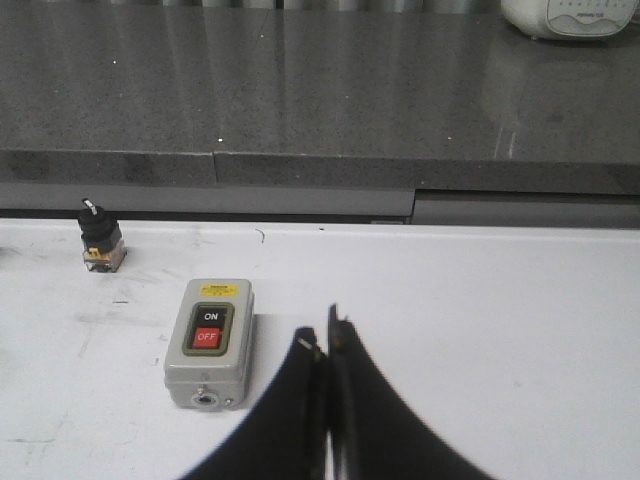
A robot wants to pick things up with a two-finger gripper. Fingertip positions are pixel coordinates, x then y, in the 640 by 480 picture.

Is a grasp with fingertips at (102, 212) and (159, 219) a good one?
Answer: No

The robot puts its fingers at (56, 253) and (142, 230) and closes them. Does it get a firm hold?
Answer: No

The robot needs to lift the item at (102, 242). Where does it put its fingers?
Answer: [[74, 243], [121, 211]]

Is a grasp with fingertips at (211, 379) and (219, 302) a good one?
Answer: No

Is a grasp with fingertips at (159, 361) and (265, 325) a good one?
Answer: Yes

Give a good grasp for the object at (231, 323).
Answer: [[166, 344], [261, 342]]

